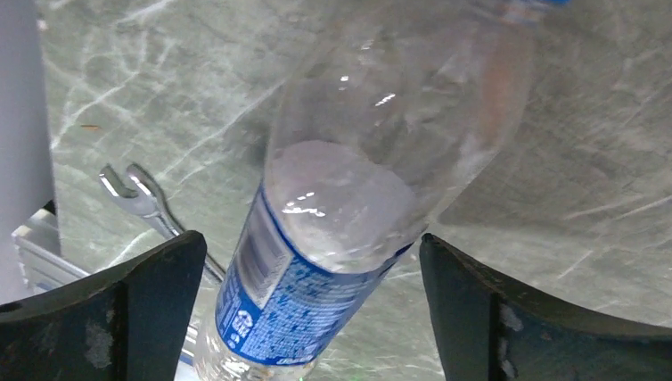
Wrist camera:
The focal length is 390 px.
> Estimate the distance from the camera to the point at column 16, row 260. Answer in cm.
29.8 cm, roughly.
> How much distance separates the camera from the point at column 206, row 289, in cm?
Its depth is about 25.1 cm.
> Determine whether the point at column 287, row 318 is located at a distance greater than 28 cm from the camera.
no
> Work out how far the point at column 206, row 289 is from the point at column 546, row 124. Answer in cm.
About 21.7 cm.
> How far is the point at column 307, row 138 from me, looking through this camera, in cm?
Its depth is about 11.3 cm.
